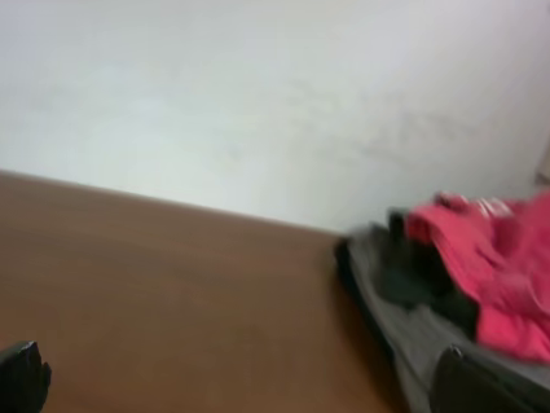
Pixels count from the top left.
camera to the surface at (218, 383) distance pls About 33.8 centimetres
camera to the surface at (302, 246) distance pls About 58.8 centimetres
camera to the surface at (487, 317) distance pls About 35.8 centimetres
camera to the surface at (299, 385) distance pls About 35.4 centimetres
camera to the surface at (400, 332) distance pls About 35.7 centimetres
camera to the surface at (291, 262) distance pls About 54.5 centimetres
